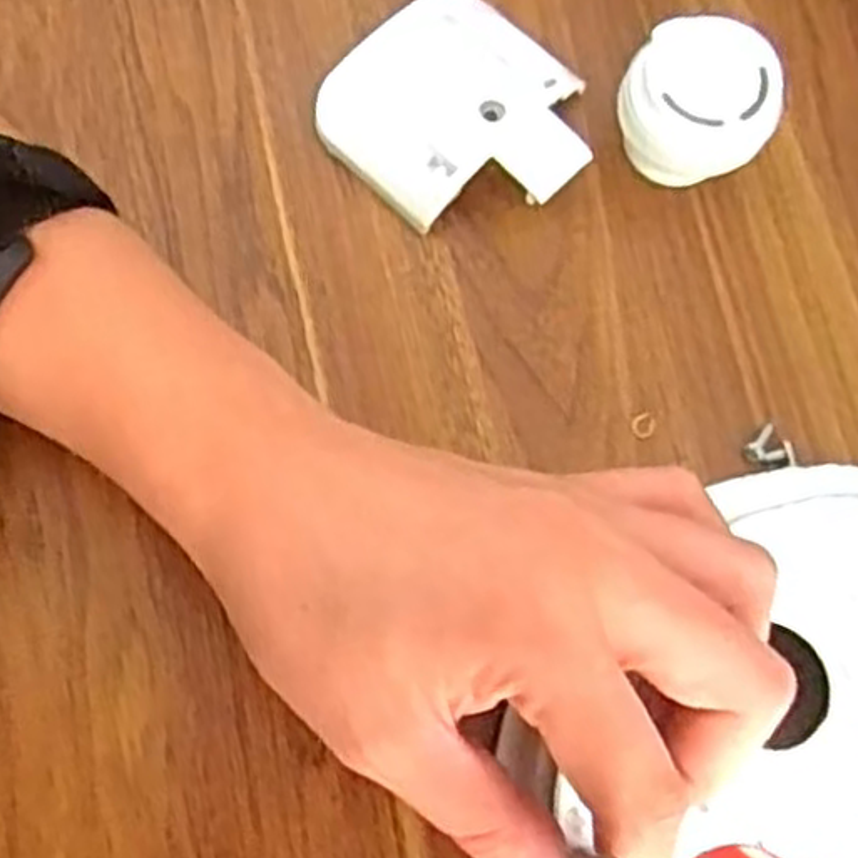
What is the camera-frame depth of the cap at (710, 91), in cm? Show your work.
Opposite edges: (692, 15), (692, 188)
Real span parallel to the image plane ≈ 5.2 cm
Span in the image = 188 - 15 = 173 px
Focal length ≈ 1110 px
Depth = focal length · real span / span in the image = 1110 · 5.2 / 173 = 33.4 cm
